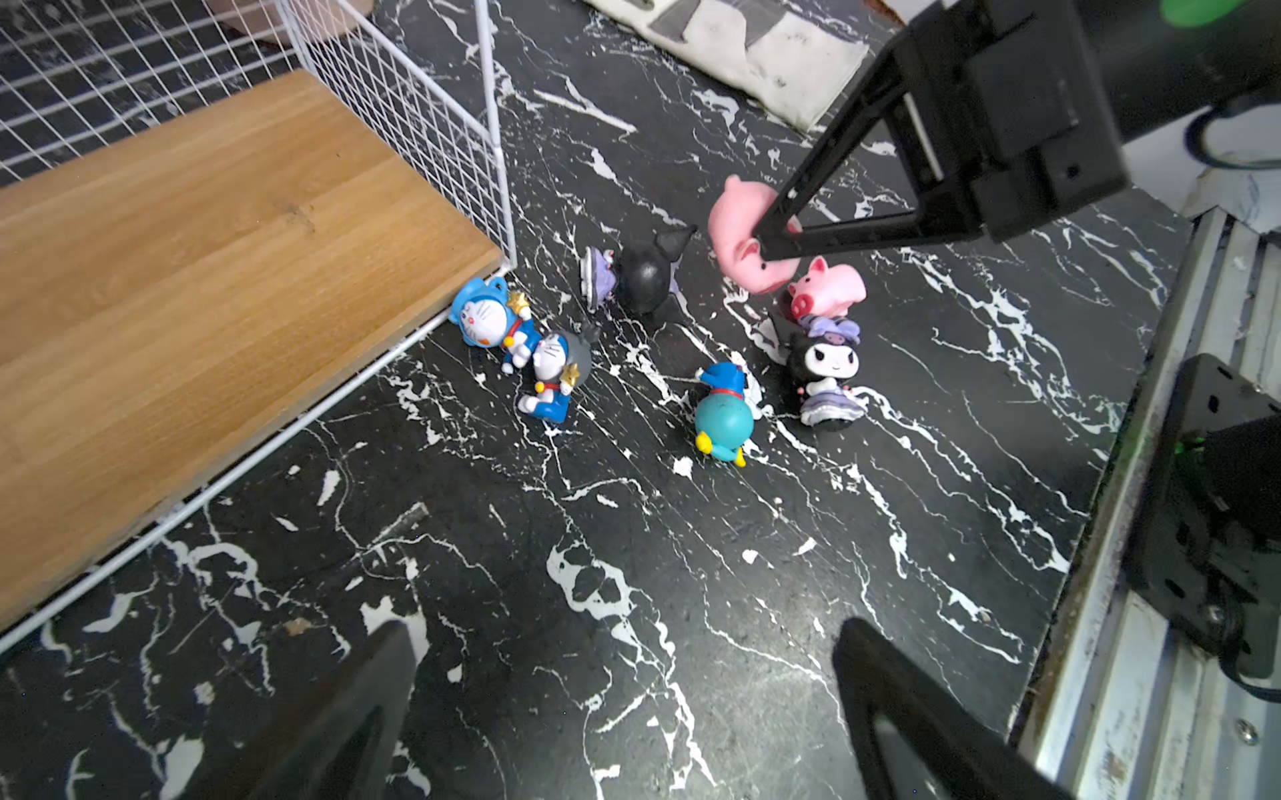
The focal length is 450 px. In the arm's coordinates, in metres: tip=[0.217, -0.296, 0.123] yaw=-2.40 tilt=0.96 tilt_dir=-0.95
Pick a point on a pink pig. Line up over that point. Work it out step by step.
Pink pig: at (744, 201)
Where the gripper would land: (582, 641)
Error right in the image ~ 0.053 m
Error up in the image ~ 0.155 m
Image right, in the arm's axes = (cos(yaw), sin(yaw)) = (cos(-2.40), sin(-2.40)) = (-0.737, -0.675)
Image up, in the arm's axes = (-sin(yaw), cos(yaw)) = (0.675, -0.737)
Move = error right * image right + error up * image up = 0.053 * (-0.737, -0.675) + 0.155 * (0.675, -0.737) = (0.066, -0.150) m
Target = tip + move = (0.217, -0.296) + (0.066, -0.150) = (0.283, -0.446) m
Length of the move = sqrt(0.066**2 + (-0.150)**2) = 0.164 m
Lined up to begin with (within 0.02 m)? 0.164 >= 0.02, so no
